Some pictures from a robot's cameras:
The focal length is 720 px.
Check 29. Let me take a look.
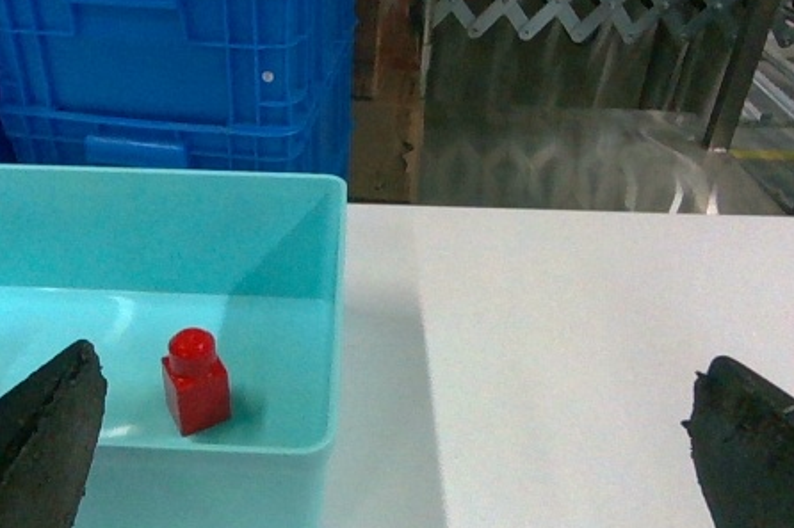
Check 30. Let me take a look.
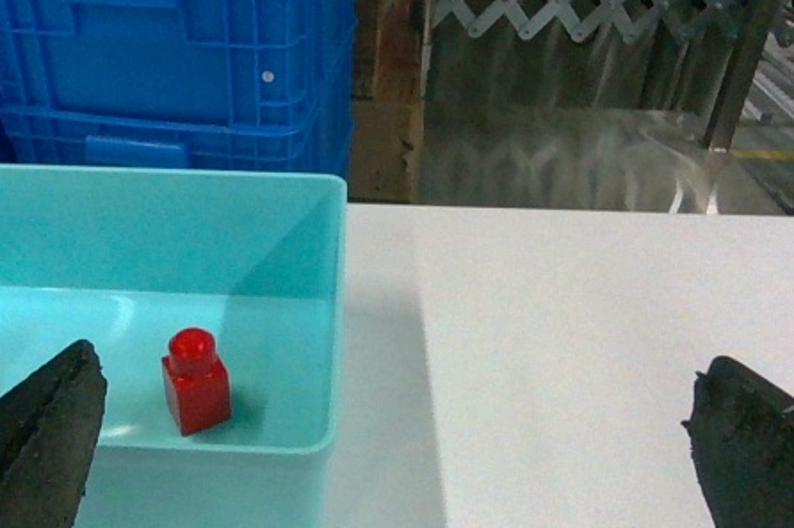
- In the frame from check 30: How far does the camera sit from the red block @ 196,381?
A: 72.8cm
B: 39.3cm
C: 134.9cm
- B
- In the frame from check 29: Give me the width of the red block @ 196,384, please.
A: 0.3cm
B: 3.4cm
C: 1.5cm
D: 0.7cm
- B
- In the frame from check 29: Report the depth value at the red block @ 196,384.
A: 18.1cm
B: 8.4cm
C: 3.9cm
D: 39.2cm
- D
